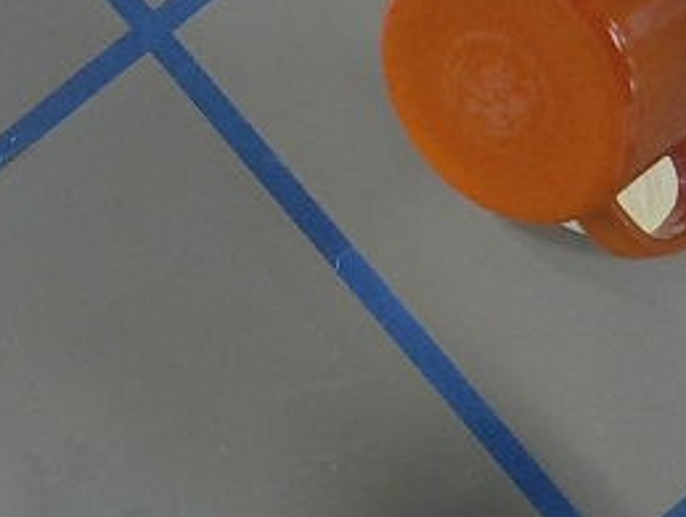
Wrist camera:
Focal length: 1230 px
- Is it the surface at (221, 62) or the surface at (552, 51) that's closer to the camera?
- The surface at (552, 51).
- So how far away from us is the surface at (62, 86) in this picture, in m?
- 0.420 meters.
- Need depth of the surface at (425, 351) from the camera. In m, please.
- 0.409 meters.
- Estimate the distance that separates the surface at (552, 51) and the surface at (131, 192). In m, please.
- 0.200 meters.
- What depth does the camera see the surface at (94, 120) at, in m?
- 0.418 meters.
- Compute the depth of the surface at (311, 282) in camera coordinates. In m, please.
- 0.411 meters.
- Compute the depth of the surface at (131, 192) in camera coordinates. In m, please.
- 0.415 meters.
